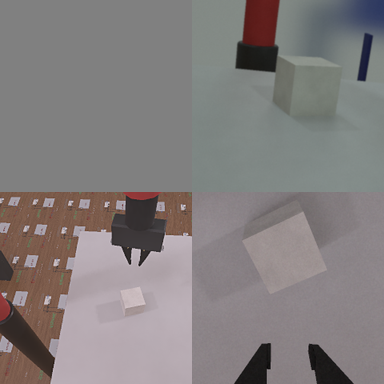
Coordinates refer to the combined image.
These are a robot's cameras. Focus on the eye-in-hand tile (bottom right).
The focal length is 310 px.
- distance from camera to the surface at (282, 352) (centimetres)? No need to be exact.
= 41
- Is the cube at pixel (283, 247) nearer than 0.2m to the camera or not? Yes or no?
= no
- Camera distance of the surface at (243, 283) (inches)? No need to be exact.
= 14
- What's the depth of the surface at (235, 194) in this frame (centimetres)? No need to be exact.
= 32
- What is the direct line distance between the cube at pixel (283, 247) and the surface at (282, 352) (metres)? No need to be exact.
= 0.17
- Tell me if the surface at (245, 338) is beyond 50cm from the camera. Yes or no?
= no
